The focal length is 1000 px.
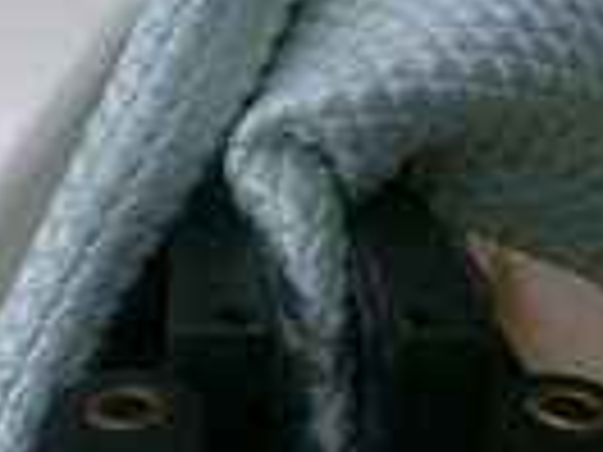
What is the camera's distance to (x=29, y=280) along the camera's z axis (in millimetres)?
88

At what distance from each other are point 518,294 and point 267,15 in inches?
5.78

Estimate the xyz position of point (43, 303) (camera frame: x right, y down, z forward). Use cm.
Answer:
(-2.3, 0.7, 8.6)

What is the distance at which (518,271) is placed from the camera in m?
0.233

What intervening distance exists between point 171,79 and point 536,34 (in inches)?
1.38

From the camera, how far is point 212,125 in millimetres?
94

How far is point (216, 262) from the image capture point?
8.6cm

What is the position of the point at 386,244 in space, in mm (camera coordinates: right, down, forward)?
(7, 2, 90)

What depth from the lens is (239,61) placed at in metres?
0.095

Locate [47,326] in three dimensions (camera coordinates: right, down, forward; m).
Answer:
(-0.022, 0.009, 0.086)

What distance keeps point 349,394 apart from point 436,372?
0.47 inches

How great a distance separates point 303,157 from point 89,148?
0.020 meters

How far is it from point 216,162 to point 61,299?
0.068ft

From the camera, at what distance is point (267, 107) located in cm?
9.4

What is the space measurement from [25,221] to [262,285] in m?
0.026

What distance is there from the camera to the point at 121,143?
90 millimetres

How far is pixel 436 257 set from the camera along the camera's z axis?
0.088 meters

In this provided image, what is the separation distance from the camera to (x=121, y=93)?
0.299 ft
